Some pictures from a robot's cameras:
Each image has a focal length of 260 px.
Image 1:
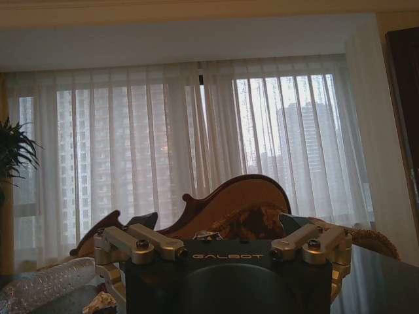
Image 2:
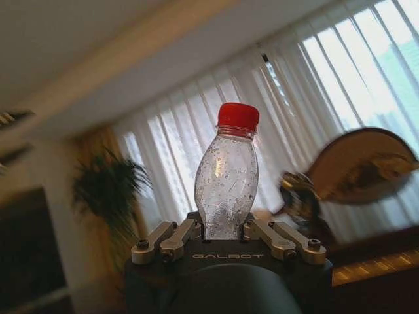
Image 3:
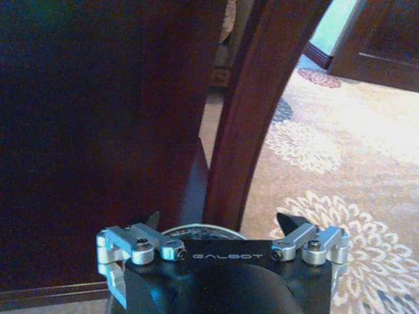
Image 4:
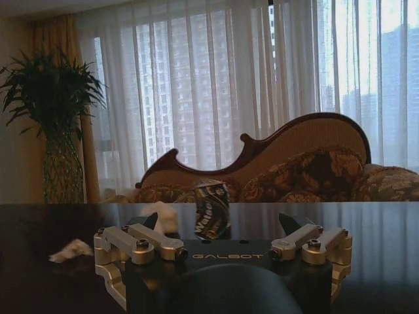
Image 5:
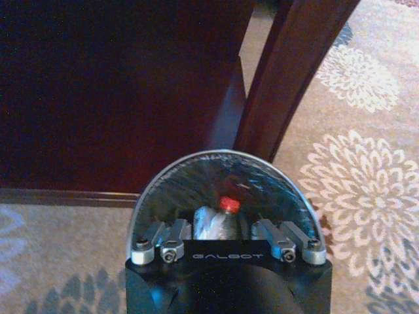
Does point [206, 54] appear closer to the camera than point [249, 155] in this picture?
no

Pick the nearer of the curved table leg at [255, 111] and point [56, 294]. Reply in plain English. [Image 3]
Depth-wise, of the curved table leg at [255, 111] and point [56, 294], the nearer is the curved table leg at [255, 111].

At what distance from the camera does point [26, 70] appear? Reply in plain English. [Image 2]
The camera is separated from point [26, 70] by 2.10 m.

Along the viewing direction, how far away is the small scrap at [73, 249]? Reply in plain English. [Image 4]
Seen from the camera, the small scrap at [73, 249] lies at a depth of 0.39 m.

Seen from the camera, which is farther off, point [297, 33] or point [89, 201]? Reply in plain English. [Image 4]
Ranking point [297, 33] and point [89, 201] by depth, the farther comes out as point [89, 201].

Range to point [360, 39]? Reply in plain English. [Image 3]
Point [360, 39] is at a depth of 1.66 m.

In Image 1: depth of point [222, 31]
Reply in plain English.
Along the camera's viewing axis, point [222, 31] is 2.07 m out.

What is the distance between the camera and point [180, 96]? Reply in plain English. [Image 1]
In camera coordinates, point [180, 96] has a depth of 2.76 m.

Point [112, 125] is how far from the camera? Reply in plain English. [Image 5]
From the lens, point [112, 125] is about 0.56 m away.

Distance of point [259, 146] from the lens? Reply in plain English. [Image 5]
The estimated depth of point [259, 146] from the camera is 0.42 m.

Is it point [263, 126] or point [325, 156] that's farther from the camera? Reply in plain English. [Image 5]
Out of point [263, 126] and point [325, 156], the one further from the camera is point [325, 156].

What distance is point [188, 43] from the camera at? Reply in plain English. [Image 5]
The distance from the camera to point [188, 43] is 0.69 m.

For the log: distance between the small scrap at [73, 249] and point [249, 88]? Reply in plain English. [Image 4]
The 3D distance between the small scrap at [73, 249] and point [249, 88] comes to 2.26 m.

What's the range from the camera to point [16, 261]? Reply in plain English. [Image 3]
From the look of it, point [16, 261] is 0.47 m from the camera.

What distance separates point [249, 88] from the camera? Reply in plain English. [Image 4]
The range from the camera to point [249, 88] is 2.41 m.

